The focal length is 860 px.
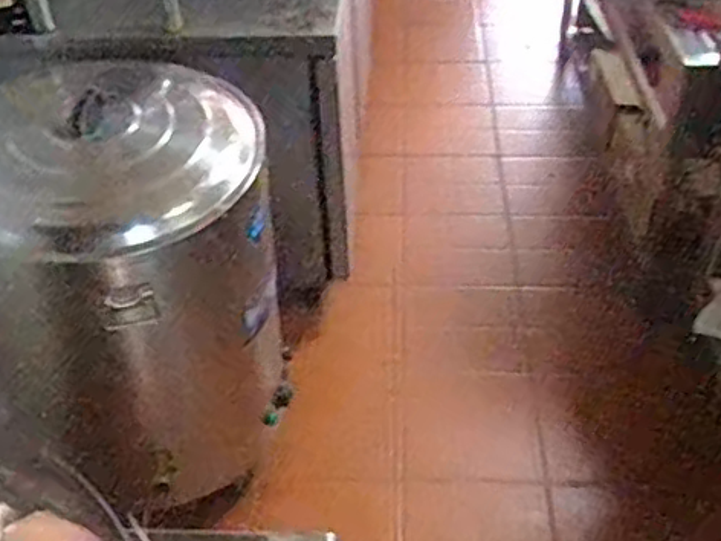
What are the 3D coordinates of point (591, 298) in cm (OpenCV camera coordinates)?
(53.7, 6.5, 199.0)

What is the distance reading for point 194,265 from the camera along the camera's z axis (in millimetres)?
1389

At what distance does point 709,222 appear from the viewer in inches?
66.58

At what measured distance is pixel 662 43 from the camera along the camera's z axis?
1.96 meters

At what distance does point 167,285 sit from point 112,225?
5.15 inches

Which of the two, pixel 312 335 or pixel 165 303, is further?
pixel 312 335

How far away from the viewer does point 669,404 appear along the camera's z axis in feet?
5.55

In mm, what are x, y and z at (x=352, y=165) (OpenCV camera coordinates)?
(-23, -290, 2379)

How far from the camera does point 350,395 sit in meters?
1.95

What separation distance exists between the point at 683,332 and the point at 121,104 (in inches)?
50.94

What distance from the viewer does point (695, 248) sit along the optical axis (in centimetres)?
174.7

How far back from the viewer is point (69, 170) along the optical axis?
1.34 metres

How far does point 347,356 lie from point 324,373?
8.9cm

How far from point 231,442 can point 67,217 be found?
1.985 feet

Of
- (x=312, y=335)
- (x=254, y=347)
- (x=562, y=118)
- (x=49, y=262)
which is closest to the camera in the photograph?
(x=49, y=262)

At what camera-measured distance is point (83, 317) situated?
4.615 ft

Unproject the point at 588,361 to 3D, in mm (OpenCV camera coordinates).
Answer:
(546, 217, 2054)

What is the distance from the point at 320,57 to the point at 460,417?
0.91 m

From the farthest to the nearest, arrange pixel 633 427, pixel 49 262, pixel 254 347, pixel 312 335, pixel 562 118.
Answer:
pixel 562 118
pixel 312 335
pixel 633 427
pixel 254 347
pixel 49 262

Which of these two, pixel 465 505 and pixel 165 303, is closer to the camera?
pixel 165 303

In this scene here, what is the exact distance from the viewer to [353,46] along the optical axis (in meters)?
2.61

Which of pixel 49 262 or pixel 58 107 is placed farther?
pixel 58 107

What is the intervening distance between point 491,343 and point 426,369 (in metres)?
0.21
